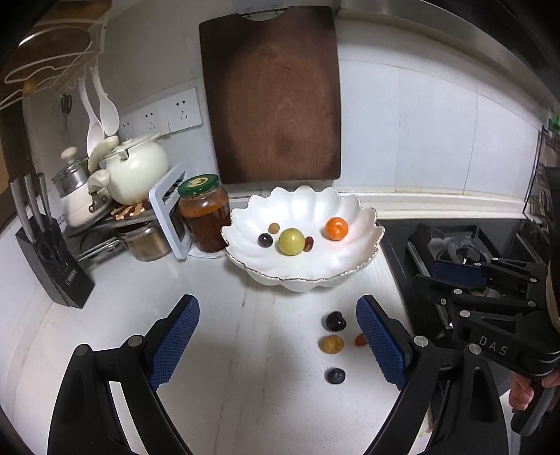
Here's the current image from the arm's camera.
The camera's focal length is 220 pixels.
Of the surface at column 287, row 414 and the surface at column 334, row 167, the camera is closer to the surface at column 287, row 414.
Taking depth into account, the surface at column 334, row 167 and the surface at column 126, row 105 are 0.541m apart.
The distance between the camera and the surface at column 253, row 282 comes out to 0.366m.
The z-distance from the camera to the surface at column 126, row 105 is 0.369m.
